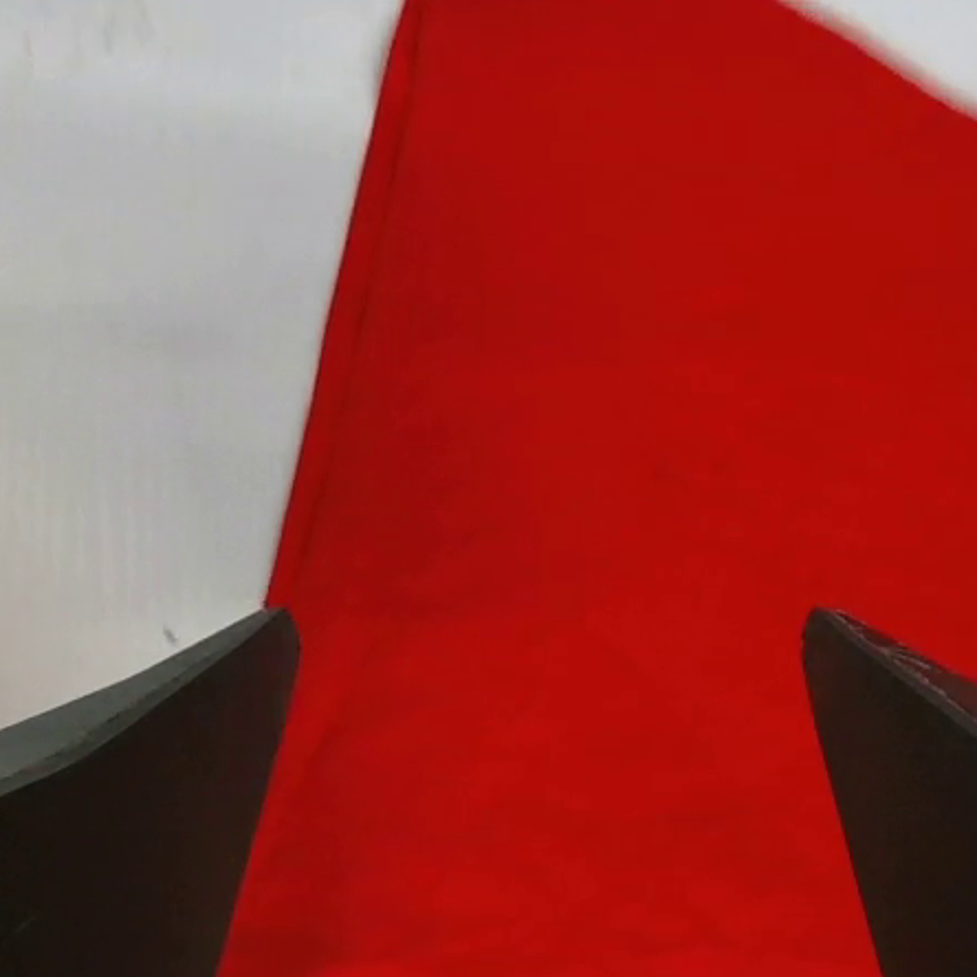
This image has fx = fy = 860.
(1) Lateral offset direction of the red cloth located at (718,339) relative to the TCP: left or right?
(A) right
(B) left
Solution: (A) right
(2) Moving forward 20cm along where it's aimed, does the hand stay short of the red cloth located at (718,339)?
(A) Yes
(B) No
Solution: (B) No
